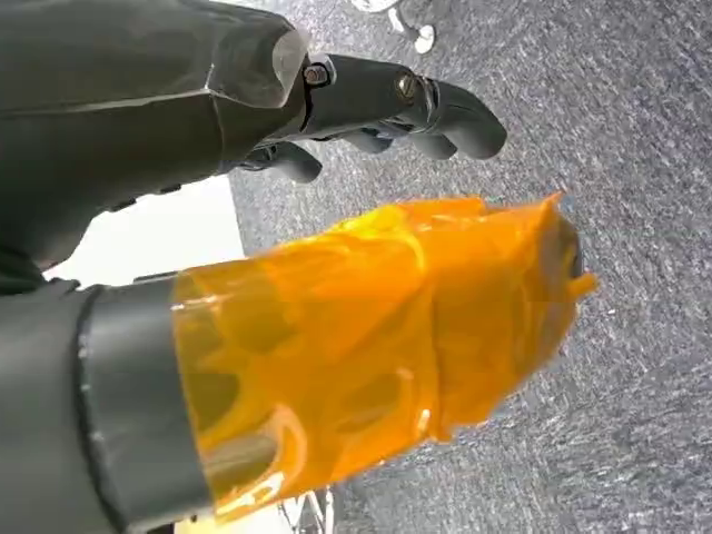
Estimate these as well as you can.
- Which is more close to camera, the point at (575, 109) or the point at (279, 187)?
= point at (575, 109)
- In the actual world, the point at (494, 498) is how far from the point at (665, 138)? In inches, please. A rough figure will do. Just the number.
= 22
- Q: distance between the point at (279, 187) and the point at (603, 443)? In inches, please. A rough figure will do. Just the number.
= 40
